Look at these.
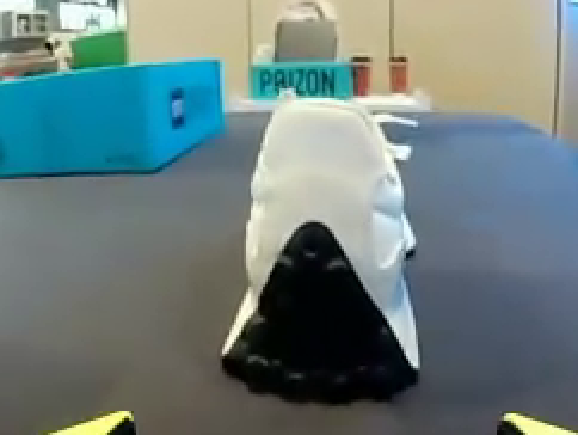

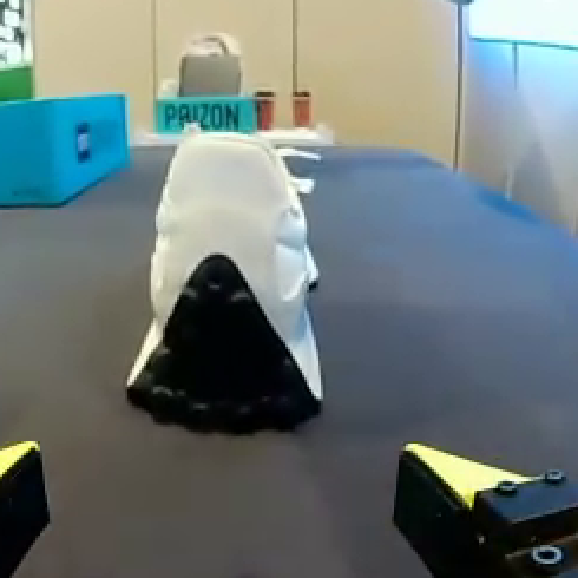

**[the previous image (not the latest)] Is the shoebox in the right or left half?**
left

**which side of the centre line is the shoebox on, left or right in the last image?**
left

